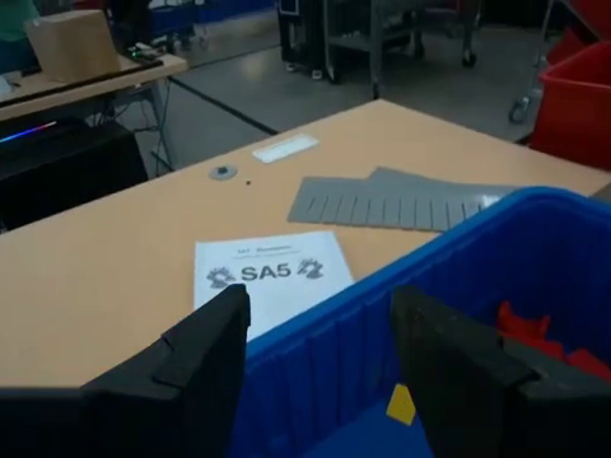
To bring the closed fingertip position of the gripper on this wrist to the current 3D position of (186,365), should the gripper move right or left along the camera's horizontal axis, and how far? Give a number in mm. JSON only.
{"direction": "left", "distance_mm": 23}

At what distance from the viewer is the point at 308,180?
1.011m

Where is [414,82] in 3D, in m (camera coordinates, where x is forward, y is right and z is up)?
(3.542, 0.919, 1.247)

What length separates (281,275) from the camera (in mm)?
703

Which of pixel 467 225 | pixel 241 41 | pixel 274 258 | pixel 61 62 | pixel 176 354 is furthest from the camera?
pixel 241 41

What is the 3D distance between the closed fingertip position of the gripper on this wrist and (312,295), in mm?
562

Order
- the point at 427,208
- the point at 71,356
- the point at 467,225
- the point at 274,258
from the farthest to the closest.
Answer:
the point at 427,208
the point at 274,258
the point at 71,356
the point at 467,225

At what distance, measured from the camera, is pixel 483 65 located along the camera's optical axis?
3739mm

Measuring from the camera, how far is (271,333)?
365 mm

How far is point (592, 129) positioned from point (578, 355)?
707mm

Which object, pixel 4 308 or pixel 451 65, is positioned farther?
pixel 451 65

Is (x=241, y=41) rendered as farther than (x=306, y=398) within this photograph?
Yes

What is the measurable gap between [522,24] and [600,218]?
16.149 feet

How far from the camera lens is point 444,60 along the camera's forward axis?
155.29 inches

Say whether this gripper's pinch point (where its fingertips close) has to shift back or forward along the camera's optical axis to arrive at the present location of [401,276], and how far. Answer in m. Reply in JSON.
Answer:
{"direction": "forward", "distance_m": 0.311}

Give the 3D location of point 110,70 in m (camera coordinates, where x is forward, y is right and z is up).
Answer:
(1.984, -0.966, 0.784)

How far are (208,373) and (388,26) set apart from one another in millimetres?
3865

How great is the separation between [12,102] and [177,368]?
2194mm

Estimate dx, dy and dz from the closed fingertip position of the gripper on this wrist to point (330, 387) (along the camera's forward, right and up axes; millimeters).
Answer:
(322, 21, -146)

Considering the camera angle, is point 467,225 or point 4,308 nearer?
point 467,225

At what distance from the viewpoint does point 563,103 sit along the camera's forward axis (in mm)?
1028

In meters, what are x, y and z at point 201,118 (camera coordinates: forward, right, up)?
(3.311, -0.845, 0.894)

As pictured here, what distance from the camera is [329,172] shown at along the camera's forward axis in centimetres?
103.3

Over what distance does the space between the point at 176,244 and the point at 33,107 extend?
1.446 metres

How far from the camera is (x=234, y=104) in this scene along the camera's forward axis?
351.6 cm

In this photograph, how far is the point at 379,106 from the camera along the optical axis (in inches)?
53.21

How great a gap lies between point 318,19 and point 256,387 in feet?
13.293
